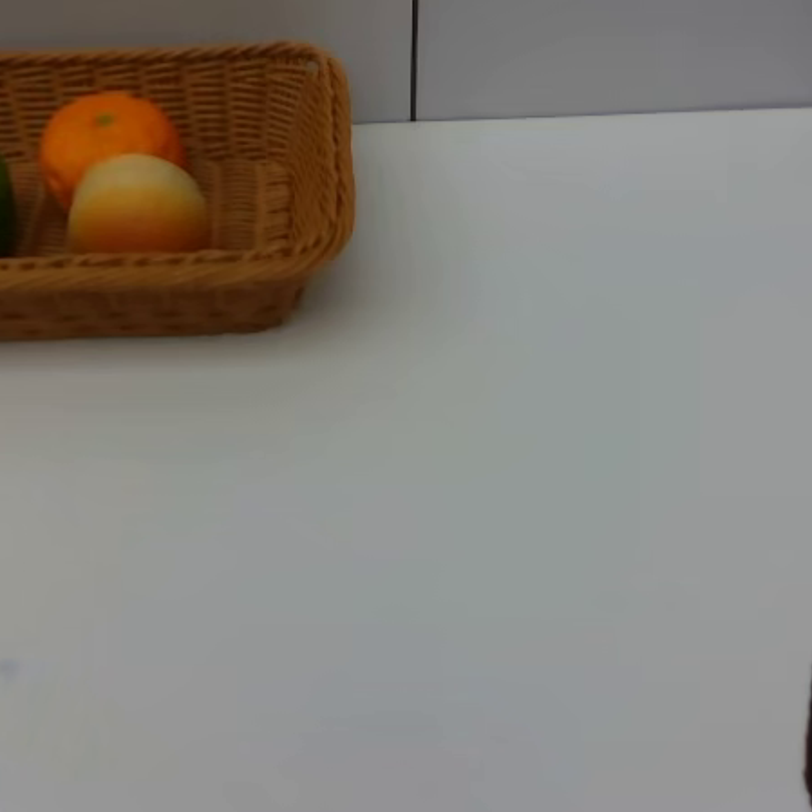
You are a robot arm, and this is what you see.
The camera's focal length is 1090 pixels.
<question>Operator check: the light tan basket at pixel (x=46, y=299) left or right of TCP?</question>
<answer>left</answer>
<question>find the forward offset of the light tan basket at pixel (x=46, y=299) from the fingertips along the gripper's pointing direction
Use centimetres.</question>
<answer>about 39.1 centimetres</answer>
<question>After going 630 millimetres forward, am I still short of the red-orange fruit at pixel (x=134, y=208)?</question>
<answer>nope</answer>
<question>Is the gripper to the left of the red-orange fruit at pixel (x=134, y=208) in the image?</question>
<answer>nope</answer>
